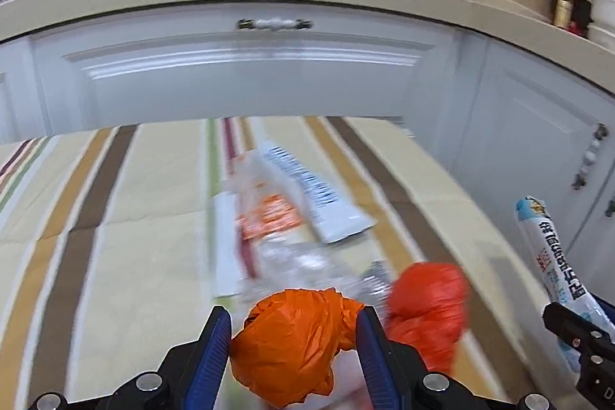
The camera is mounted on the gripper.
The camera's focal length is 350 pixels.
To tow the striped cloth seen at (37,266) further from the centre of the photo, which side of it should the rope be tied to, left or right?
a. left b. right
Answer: a. left
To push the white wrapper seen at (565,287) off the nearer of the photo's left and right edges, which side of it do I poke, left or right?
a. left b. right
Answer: a. left
